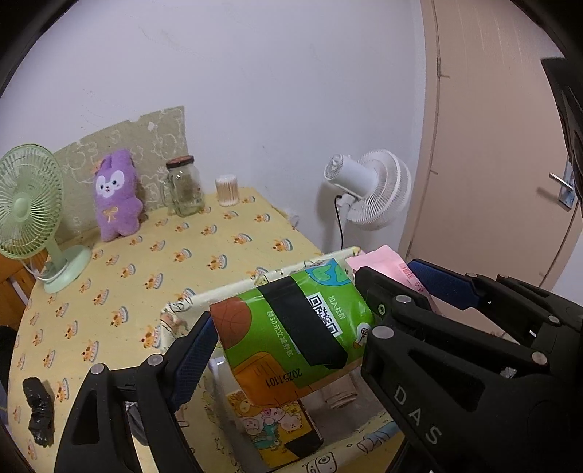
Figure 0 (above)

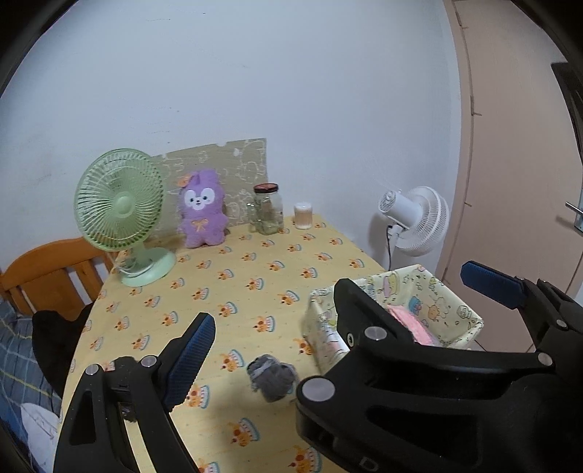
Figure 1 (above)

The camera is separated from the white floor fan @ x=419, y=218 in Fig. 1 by 75.3 centimetres.
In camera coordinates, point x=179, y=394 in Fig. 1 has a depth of 6.3 centimetres.
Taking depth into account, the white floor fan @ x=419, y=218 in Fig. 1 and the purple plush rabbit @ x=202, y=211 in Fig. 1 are 75.1 centimetres apart.
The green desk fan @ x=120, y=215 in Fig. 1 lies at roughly 34.2 centimetres from the camera.
